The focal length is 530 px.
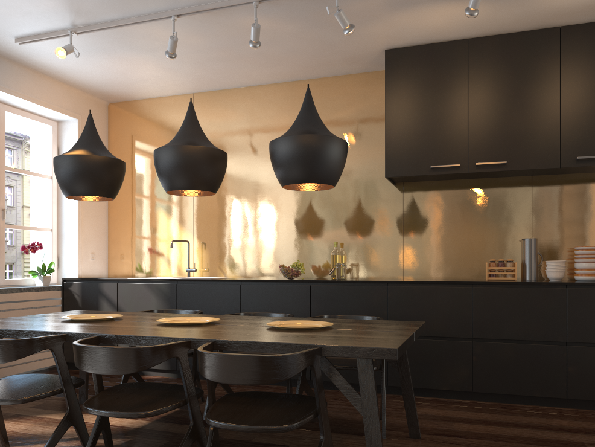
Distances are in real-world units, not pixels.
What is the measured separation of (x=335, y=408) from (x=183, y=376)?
1706 mm

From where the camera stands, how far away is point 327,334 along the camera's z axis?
8.04ft

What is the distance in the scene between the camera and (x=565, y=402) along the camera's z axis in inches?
145

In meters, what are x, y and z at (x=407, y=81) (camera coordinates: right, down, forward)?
(0.89, -1.14, 4.43)

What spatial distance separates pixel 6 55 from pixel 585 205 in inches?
196

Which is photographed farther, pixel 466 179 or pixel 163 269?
pixel 163 269

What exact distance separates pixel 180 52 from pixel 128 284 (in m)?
2.09

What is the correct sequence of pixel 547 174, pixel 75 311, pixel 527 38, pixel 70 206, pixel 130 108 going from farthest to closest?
pixel 130 108 → pixel 70 206 → pixel 547 174 → pixel 527 38 → pixel 75 311

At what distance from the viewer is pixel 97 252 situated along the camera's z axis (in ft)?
18.7

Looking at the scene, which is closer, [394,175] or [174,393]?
[174,393]

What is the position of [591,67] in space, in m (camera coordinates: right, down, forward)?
(2.15, -1.13, 4.00)

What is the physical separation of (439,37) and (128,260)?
3.76m

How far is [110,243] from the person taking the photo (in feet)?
19.2

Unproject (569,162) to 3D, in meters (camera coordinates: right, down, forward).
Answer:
(2.01, -0.44, 3.98)

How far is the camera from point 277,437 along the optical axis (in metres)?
3.02

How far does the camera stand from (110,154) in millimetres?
3256

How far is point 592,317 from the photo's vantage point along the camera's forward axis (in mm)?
3643

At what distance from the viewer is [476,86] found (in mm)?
4252

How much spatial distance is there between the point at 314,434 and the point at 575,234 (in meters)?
2.77

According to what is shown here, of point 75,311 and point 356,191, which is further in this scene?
point 356,191

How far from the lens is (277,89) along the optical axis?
5328mm

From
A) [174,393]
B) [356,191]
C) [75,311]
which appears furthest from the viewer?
[356,191]

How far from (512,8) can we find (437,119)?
91 centimetres
